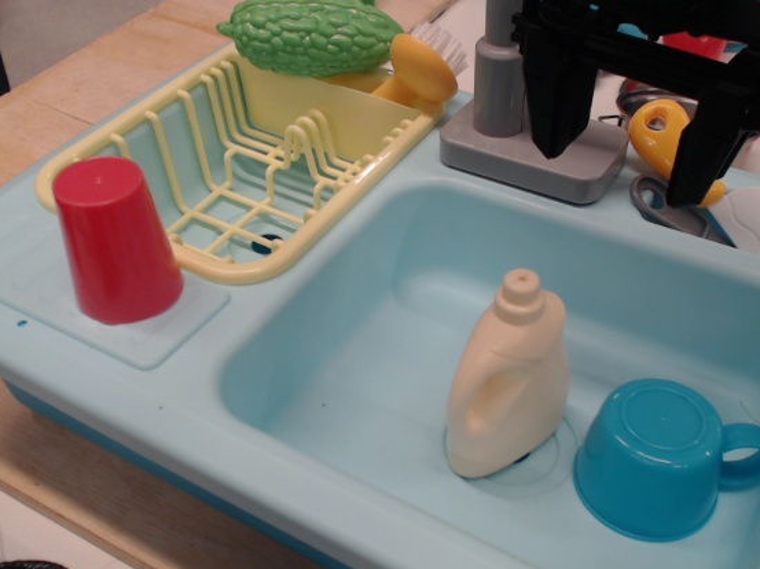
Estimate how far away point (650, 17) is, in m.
0.256
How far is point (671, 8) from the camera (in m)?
0.251
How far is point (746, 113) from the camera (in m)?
0.258
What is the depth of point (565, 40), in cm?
28.3
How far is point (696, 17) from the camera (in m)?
0.254
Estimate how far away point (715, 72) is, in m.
0.266
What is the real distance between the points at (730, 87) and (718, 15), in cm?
2.2
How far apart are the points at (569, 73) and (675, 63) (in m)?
0.040
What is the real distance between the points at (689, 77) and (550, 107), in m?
0.050
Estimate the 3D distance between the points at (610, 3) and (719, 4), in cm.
3.3
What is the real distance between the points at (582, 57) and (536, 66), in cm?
1.6
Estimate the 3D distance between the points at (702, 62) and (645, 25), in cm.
2.7
